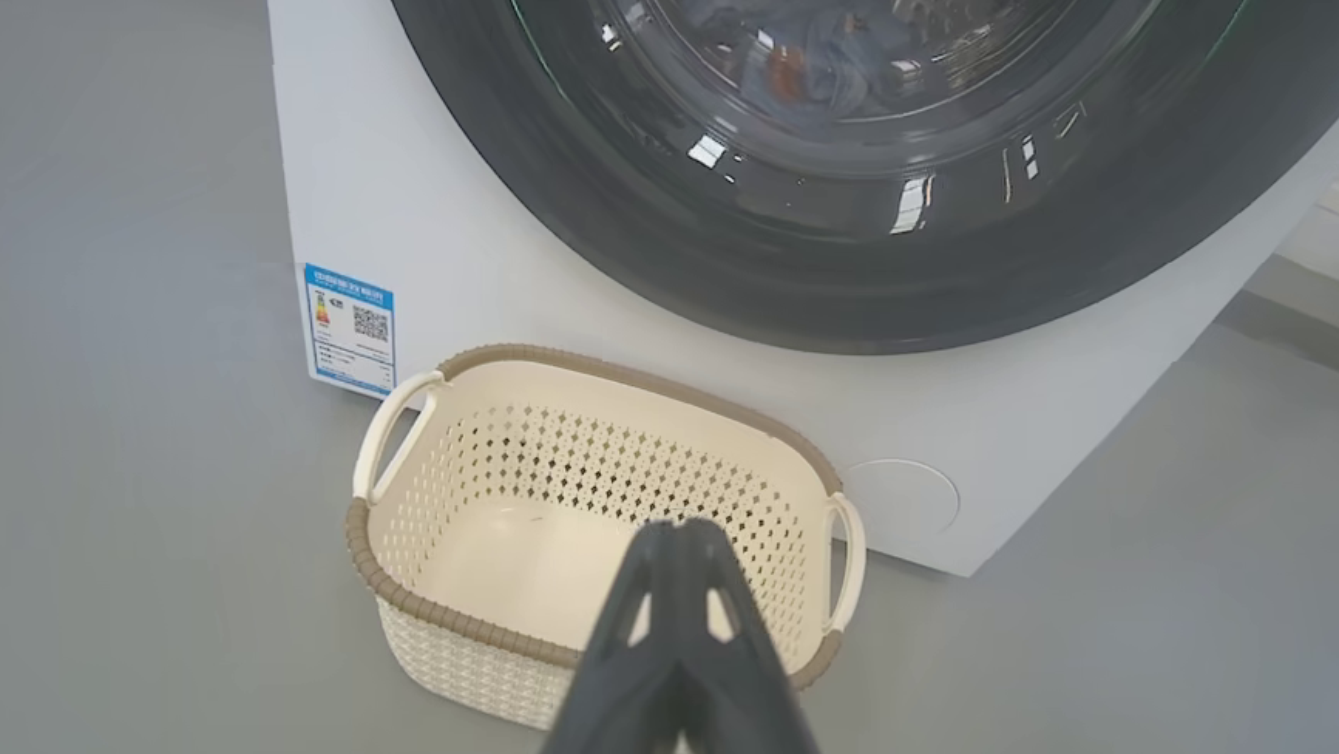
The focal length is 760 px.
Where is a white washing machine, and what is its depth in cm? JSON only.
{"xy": [856, 142], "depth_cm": 43.2}
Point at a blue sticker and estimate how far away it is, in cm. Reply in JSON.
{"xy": [348, 305], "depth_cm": 53.4}
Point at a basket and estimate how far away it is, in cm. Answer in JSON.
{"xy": [559, 448], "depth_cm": 56.4}
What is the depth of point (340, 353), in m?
0.568
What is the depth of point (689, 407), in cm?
53.8
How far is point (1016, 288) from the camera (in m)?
0.410
